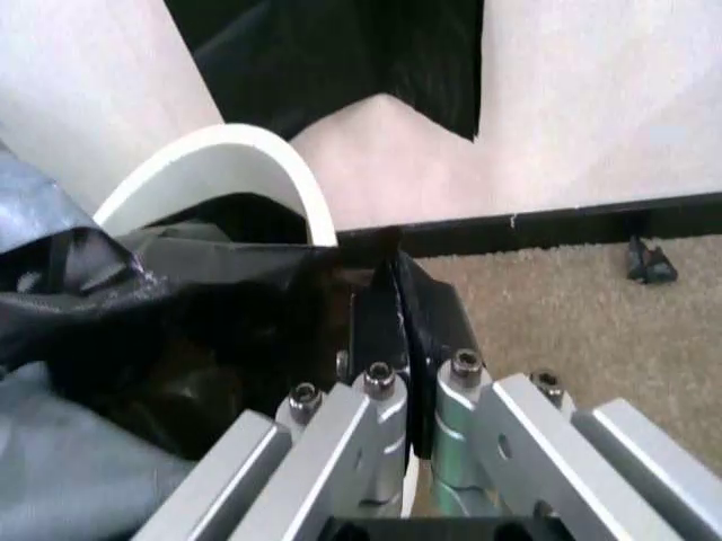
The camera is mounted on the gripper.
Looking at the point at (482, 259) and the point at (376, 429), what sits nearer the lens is the point at (376, 429).
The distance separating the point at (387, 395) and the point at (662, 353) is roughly 48.3 centimeters.
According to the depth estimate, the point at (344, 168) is 50.6 centimeters from the camera.
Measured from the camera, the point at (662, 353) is 41.7 centimeters away.
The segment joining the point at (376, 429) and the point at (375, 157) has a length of 43.0 centimeters.
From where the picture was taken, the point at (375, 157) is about 48.8 centimeters away.
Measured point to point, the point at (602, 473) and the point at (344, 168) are 46.9 centimeters apart.
